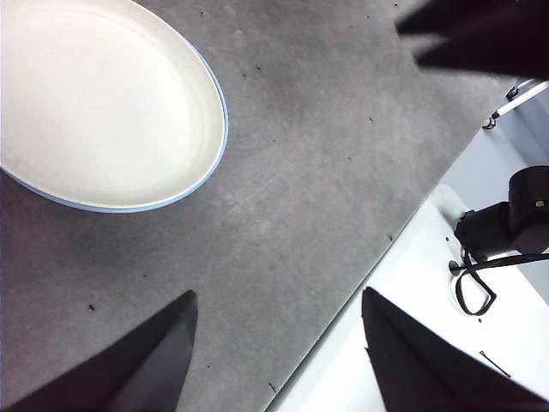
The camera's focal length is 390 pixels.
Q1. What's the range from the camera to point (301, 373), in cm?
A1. That's 34.5 cm.

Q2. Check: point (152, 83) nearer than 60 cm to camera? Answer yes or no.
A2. yes

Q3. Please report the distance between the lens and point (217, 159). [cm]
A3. I'd say 32.6 cm.

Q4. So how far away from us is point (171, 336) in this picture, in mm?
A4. Point (171, 336) sits about 98 mm away.

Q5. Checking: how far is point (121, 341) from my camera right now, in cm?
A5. I'd estimate 9.0 cm.

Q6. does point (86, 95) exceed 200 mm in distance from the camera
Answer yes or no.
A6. yes

